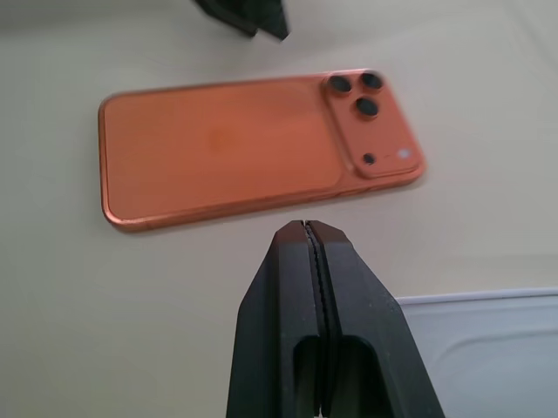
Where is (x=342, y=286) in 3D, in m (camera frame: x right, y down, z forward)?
(0.013, 0.015, 0.067)

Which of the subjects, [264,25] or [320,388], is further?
[264,25]

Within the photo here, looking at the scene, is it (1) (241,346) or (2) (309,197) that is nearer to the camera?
(1) (241,346)

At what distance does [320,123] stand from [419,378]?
0.484 ft

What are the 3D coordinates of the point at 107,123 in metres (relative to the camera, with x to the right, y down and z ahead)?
(-0.081, -0.042, 0.166)

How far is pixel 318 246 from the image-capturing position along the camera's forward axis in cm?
7.7

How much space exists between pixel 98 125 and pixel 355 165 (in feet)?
0.41

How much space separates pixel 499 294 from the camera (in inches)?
5.93

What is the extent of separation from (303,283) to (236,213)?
9.6 centimetres

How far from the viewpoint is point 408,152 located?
0.18 m

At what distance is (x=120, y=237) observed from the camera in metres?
0.15

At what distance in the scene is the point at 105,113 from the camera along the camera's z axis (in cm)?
16.8

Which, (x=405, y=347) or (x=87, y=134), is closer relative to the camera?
(x=405, y=347)

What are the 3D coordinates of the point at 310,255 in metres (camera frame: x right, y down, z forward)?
(0.008, 0.010, 0.075)

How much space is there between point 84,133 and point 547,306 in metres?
0.23

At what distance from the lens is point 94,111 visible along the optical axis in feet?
0.58

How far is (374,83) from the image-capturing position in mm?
193

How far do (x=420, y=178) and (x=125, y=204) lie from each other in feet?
0.48

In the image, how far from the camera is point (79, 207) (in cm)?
15.4

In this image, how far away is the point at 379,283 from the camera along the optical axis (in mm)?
69
